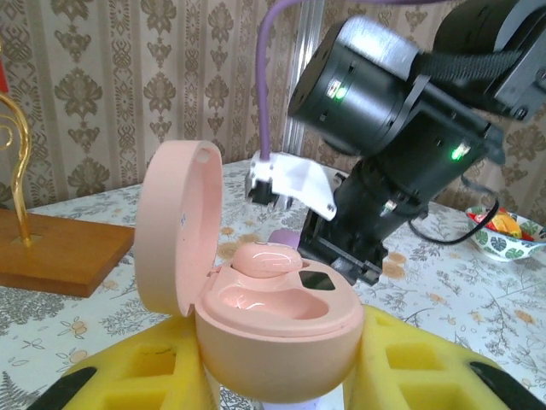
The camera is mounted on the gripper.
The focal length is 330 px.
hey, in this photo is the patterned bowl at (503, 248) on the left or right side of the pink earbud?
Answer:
right
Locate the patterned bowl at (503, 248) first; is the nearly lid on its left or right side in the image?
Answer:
left
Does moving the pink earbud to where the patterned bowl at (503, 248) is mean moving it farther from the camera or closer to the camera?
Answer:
farther
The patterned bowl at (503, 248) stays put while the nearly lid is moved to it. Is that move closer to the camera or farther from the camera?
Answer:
farther
